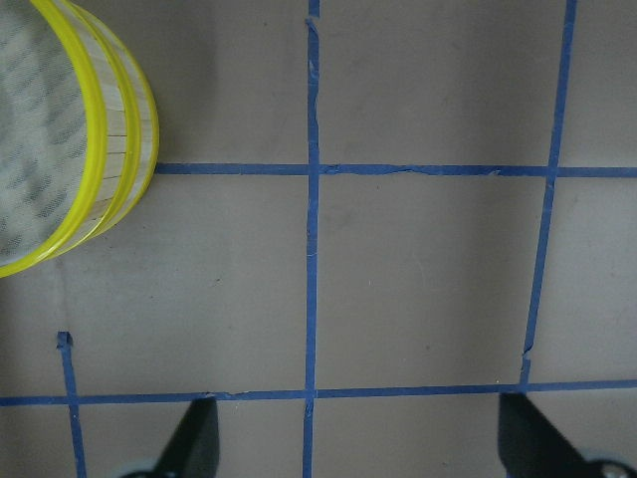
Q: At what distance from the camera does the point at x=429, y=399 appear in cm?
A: Estimated at 50.7 cm.
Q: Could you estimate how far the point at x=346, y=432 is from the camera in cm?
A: Its depth is about 50.8 cm.
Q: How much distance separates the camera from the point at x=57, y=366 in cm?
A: 46.5 cm, roughly.
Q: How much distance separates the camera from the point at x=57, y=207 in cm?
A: About 33.7 cm.
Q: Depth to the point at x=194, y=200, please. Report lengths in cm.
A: Around 43.8 cm.
